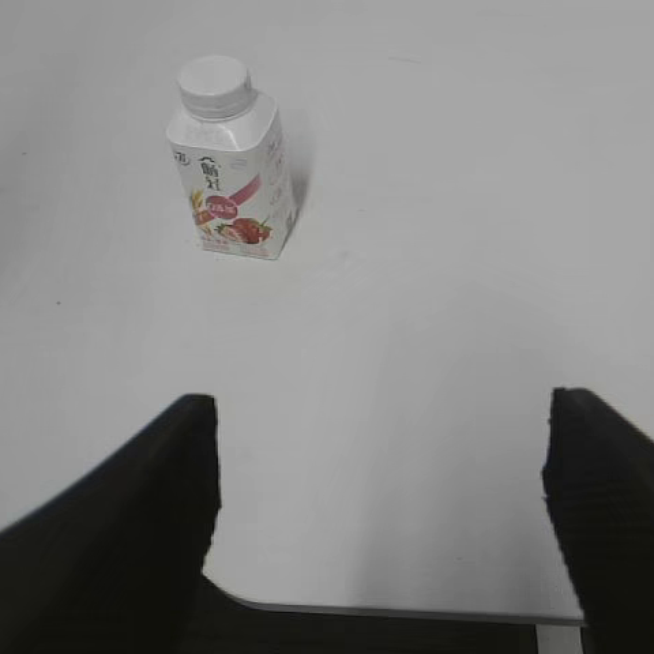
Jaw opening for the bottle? 2.5 inches
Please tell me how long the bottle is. 5.1 inches
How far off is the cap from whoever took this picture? 14.2 inches
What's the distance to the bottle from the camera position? 15.2 inches
